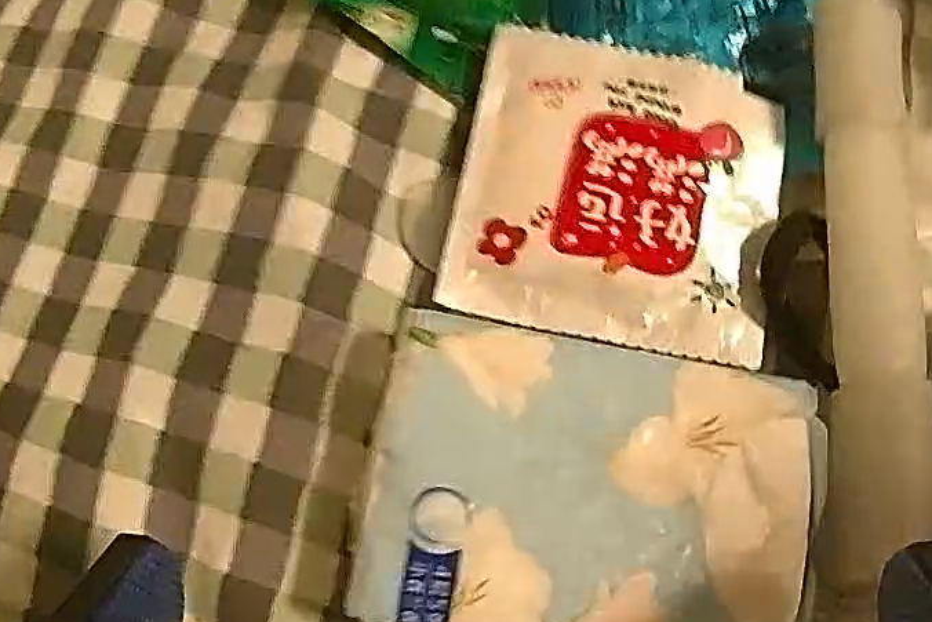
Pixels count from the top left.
After turning this image a quarter turn clockwise, is the light blue floral tissue pack above or below the long white tube?

above

Tap the long white tube on its side farthest from the light blue floral tissue pack. Does it scoot right or left as the camera sees it?

left

